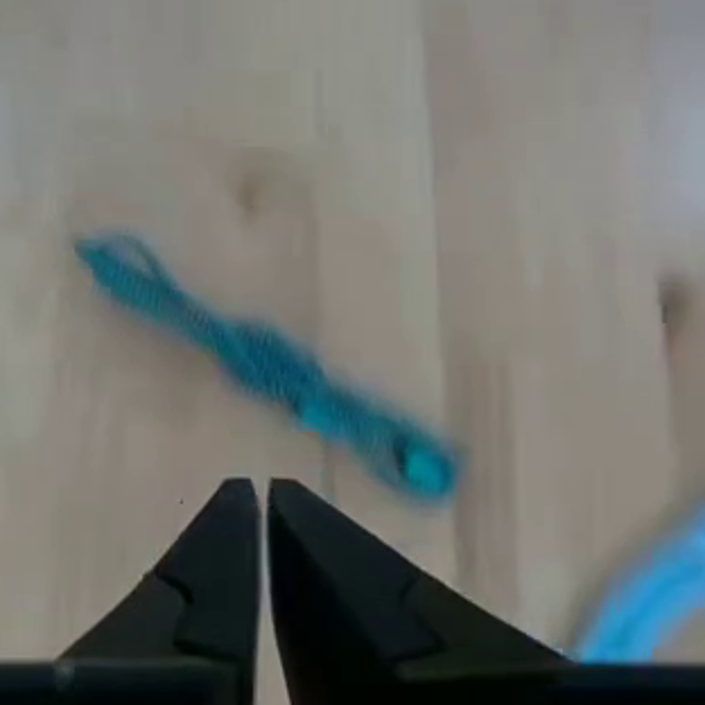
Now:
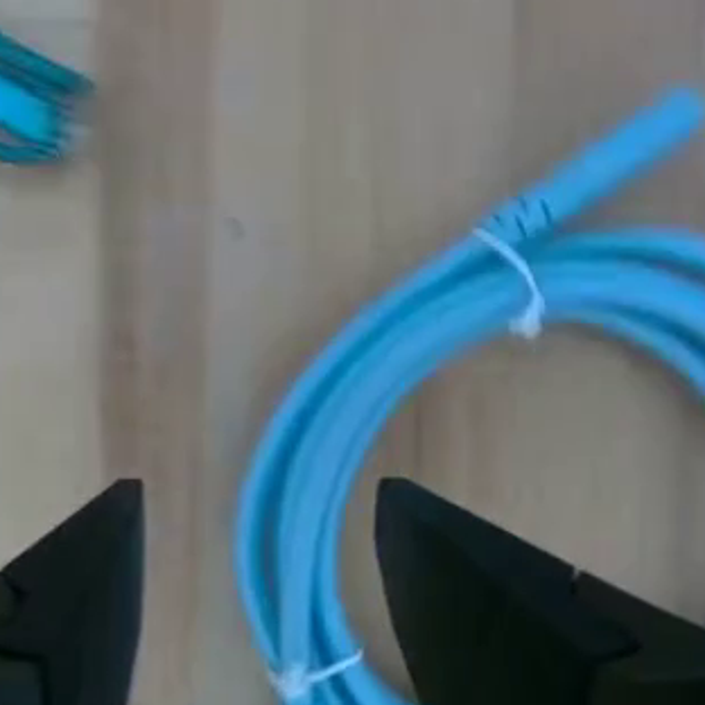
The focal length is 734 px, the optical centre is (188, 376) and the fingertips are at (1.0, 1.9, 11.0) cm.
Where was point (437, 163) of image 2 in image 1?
[649, 490]
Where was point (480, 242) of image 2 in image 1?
[698, 540]
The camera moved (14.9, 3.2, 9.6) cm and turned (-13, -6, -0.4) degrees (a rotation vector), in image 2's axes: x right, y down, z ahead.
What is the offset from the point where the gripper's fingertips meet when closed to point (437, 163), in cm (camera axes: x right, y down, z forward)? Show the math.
In image 1: (649, 490)
Lens distortion: small
Corrected for the turn = (649, 490) rotated by (13, 6, 0.4) degrees = (758, 328)
Disparity in x = 758 - 437 = 321 px
Pixels from centre = 758 - 188 = 570 px
Depth = (focal length * move right - pixels from centre * move ahead) / disparity = (734 * 14.9 - 570 * 9.6) / 321 = (10936.6 - 5472) / 321 = 5464.6 / 321 = 17.0 cm
Right of the camera = (x - centre x) * depth / focal length = (437 - 188) * 17.0 / 734 = 5.8 cm
Down from the camera = (y - centre y) * depth / focal length = (163 - 376) * 17.0 / 734 = -4.9 cm
From the fingertips = (right, down, depth) - fingertips = (5.8, -4.9, 17.0) - (1.0, 1.9, 11.0) = (4.8, -6.8, 6.0) cm
Would the fingertips close on that exact spot? no
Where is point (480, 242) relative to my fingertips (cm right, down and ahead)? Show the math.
In image 1: (698, 540)
Lens distortion: small
Corrected for the turn = (698, 540) rotated by (13, 6, 0.4) degrees = (805, 381)
Disparity in x = 805 - 480 = 325 px
Pixels from centre = 805 - 188 = 617 px
Depth = (focal length * move right - pixels from centre * move ahead) / disparity = (734 * 14.9 - 617 * 9.6) / 325 = (10936.6 - 5923.2) / 325 = 5013.4 / 325 = 15.4 cm
Right of the camera = (x - centre x) * depth / focal length = (480 - 188) * 15.4 / 734 = 6.1 cm
Down from the camera = (y - centre y) * depth / focal length = (242 - 376) * 15.4 / 734 = -2.8 cm
From the fingertips = (right, down, depth) - fingertips = (6.1, -2.8, 15.4) - (1.0, 1.9, 11.0) = (5.1, -4.7, 4.4) cm
Would the fingertips close on that exact spot? no
